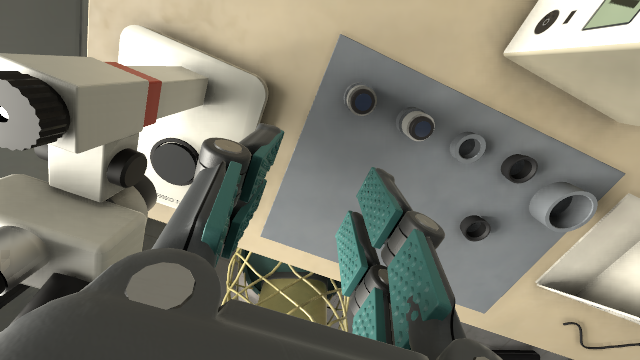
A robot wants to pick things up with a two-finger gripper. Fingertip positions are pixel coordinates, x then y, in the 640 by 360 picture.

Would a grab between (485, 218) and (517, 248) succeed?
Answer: No

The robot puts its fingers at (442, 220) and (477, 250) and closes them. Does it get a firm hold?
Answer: No

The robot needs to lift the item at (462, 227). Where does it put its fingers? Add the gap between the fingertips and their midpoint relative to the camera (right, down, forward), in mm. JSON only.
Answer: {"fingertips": [[455, 237], [489, 213]], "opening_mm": 60, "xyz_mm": [234, 70, 386]}

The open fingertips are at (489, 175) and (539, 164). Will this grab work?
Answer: Yes

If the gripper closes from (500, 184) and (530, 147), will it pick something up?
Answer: Yes

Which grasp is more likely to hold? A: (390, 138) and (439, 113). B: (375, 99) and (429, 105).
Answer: A

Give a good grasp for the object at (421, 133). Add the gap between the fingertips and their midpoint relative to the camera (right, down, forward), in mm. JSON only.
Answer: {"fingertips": [[398, 141], [424, 102]], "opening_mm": 54, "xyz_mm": [113, -71, 311]}

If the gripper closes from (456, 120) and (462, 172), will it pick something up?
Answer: Yes

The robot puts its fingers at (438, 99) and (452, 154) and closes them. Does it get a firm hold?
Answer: No

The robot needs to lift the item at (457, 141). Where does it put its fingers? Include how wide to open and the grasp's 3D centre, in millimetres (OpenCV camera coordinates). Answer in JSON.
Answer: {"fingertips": [[450, 165], [480, 125]], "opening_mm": 61, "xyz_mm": [194, -46, 337]}

